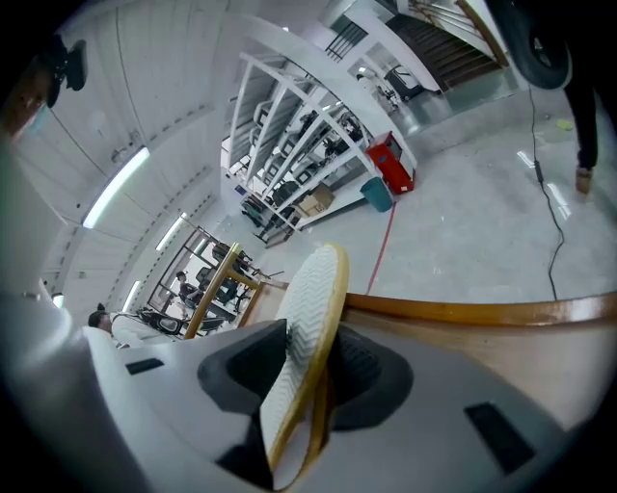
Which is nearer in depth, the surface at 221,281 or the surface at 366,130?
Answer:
Looks like the surface at 221,281.
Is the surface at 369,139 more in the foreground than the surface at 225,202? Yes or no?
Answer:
yes
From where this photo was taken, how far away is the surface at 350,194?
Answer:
1.71 meters.
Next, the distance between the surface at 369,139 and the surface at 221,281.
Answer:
Estimated: 1.79 meters.
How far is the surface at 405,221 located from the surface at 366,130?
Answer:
Around 1.09 meters, point to point.
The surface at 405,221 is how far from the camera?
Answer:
I'd estimate 1.01 meters.
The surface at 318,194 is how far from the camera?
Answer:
About 1.90 meters from the camera.
